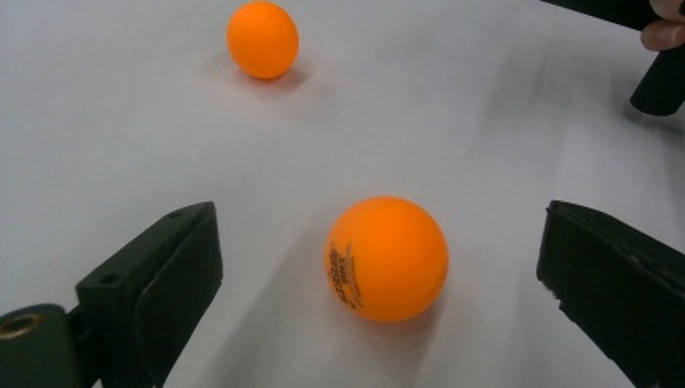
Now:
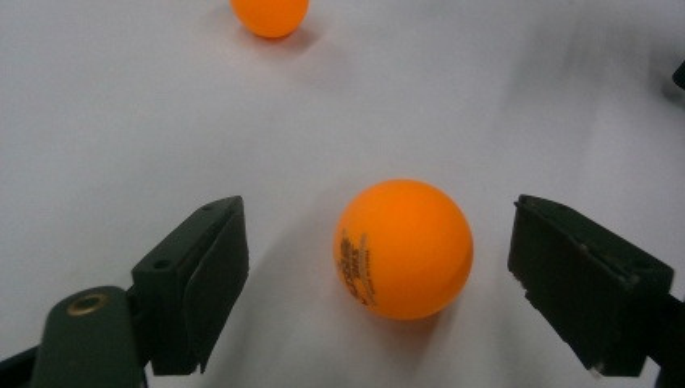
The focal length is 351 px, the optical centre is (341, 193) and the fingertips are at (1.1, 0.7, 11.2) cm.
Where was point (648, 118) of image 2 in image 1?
[612, 137]
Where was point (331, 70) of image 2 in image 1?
[321, 105]
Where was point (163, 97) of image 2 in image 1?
[168, 134]
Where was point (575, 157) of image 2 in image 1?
[548, 174]
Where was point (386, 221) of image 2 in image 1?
[368, 231]
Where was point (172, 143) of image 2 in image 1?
[175, 174]
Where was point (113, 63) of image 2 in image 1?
[122, 105]
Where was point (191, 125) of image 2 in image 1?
[193, 157]
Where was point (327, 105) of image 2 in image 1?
[317, 136]
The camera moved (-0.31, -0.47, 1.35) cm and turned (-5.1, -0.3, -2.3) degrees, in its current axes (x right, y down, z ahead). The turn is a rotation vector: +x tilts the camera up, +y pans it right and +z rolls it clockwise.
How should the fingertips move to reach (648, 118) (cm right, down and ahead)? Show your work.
Same point in image 1: (612, 137)
Lens distortion: small
With the camera's turn undone = (612, 137) rotated by (5.1, 0.3, 2.3) degrees = (622, 115)
Parallax in x = 622 − 648 = -26 px
Pixels from centre = 622 − 341 = 281 px
Depth = (focal length × move right − pixels from centre × move ahead) ÷ parallax = (351 × (-0.31) − 281 × 1.35) ÷ (-26) = (-108.81 − 379.35) ÷ (-26) = -488.16 ÷ (-26) = 18.8 cm
Right of the camera ≈ 16.7 cm
Down from the camera ≈ -4.0 cm
Offset = (right, down, depth) − fingertips = (16.7, -4.0, 18.8) − (1.1, 0.7, 11.2) = (15.6, -4.7, 7.6) cm
Between the fingers? no
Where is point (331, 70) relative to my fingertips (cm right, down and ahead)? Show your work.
Same point in image 1: (321, 105)
Lens distortion: small
With the camera's turn undone = (321, 105) rotated by (5.1, 0.3, 2.3) degrees = (327, 70)
Parallax in x = 327 − 331 = -4 px, too small to triangulate
Depth by eye ≈ 18.0 cm
Right of the camera = (x − centre x) × depth ÷ focal length = (331 − 341) × 18.0 ÷ 351 = -0.5 cm
Down from the camera = (y − centre y) × depth ÷ focal length = (70 − 193) × 18.0 ÷ 351 = -6.3 cm
Offset = (right, down, depth) − fingertips = (-0.5, -6.3, 18.0) − (1.1, 0.7, 11.2) = (-1.6, -7.0, 6.8) cm
Between the fingers? no
